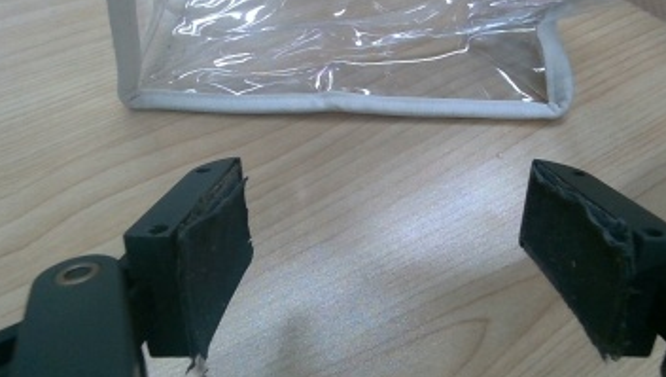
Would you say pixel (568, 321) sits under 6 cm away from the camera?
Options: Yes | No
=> No
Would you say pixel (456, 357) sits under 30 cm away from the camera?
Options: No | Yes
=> Yes
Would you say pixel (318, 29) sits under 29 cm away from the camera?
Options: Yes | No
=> Yes
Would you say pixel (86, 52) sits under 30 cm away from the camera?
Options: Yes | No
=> Yes
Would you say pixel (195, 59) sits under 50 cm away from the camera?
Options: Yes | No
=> Yes
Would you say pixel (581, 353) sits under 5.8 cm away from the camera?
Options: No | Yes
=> No
